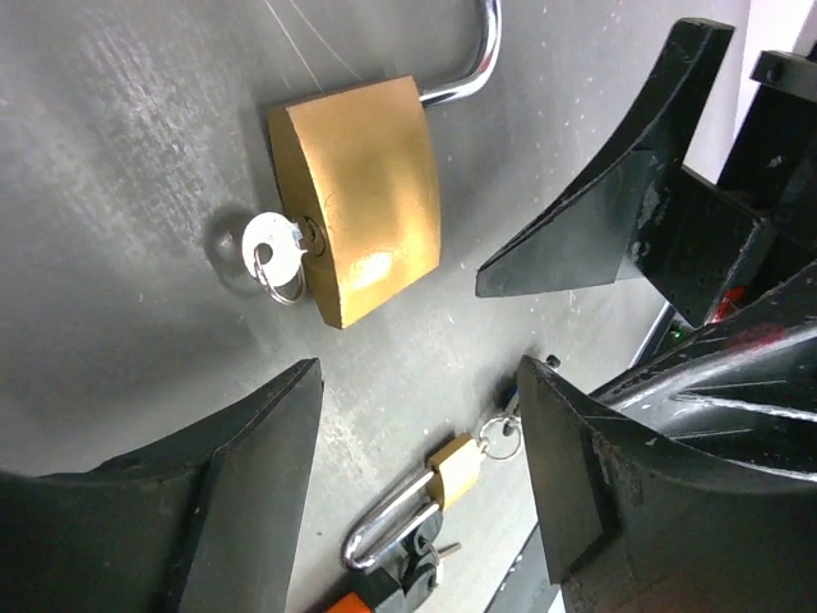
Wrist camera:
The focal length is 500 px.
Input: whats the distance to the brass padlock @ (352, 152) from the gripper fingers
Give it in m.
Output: 0.066
